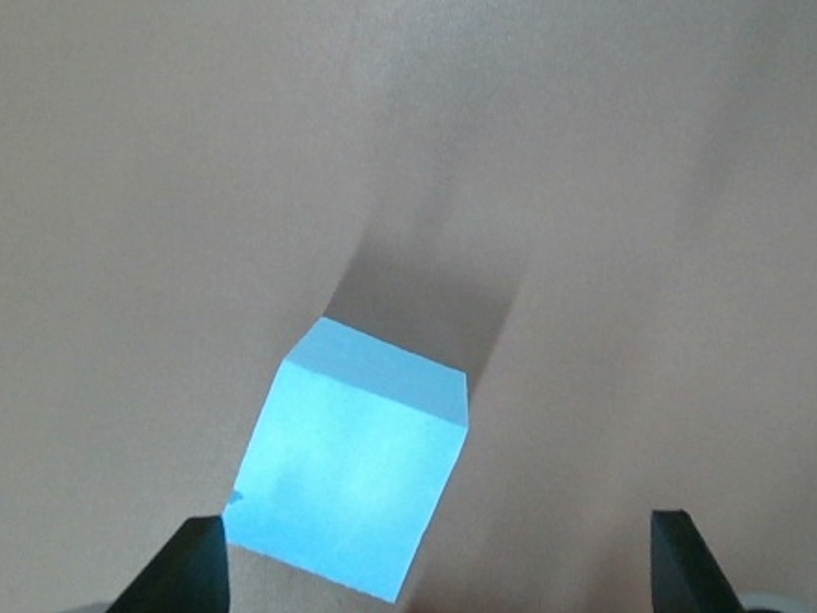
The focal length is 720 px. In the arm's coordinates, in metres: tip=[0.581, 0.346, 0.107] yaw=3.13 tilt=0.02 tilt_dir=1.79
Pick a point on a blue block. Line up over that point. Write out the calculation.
Blue block: at (361, 430)
Going straight down, the gripper lands at: (448, 438)
Error right in the image ~ -0.026 m
Error up in the image ~ 0.004 m
Image right, in the arm's axes = (cos(yaw), sin(yaw)) = (cos(3.13), sin(3.13)) = (-1.000, 0.012)
Image up, in the arm's axes = (-sin(yaw), cos(yaw)) = (-0.012, -1.000)
Move = error right * image right + error up * image up = -0.026 * (-1.000, 0.012) + 0.004 * (-0.012, -1.000) = (0.026, -0.004) m
New position = tip + move = (0.581, 0.346) + (0.026, -0.004) = (0.607, 0.342) m
Length of the move = sqrt(0.026**2 + (-0.004)**2) = 0.026 m
Already lined up (within 0.02 m)? 0.026 >= 0.02, so no
